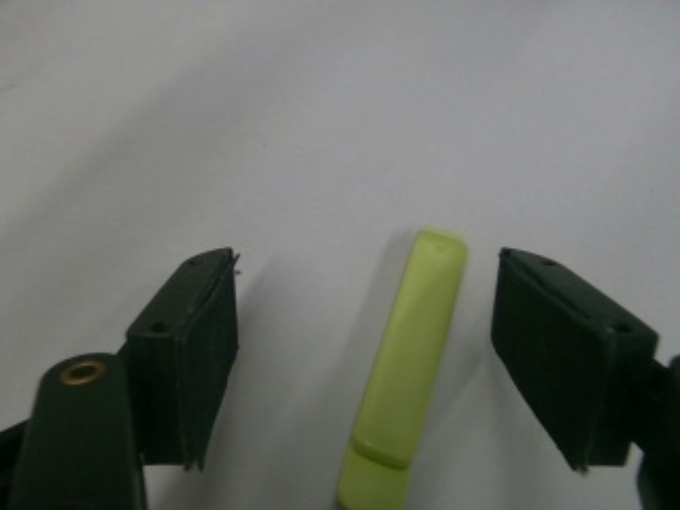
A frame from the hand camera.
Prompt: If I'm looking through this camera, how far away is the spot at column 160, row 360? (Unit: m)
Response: The spot at column 160, row 360 sits about 0.064 m away.

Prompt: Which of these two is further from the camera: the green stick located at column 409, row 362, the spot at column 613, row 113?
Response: The spot at column 613, row 113, I'd say.

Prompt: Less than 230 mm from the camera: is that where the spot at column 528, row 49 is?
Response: Yep.

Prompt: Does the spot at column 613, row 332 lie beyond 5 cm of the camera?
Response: Yep.

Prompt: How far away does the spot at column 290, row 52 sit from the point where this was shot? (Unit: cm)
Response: Somewhere near 15.1 cm.

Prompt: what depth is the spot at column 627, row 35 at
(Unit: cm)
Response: Somewhere near 16.3 cm.

